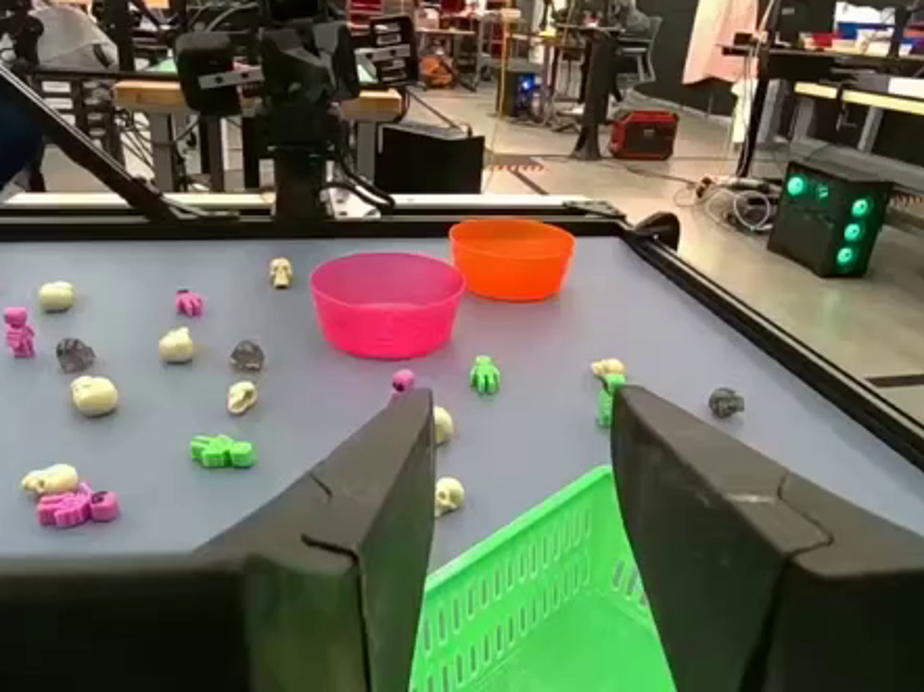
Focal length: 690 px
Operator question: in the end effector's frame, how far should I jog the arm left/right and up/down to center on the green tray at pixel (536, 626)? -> 22 millimetres right; 159 millimetres down.
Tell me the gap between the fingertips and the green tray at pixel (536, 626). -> 199 millimetres.
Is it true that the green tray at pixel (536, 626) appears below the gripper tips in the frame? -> Yes.
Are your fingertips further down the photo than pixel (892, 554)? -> No.
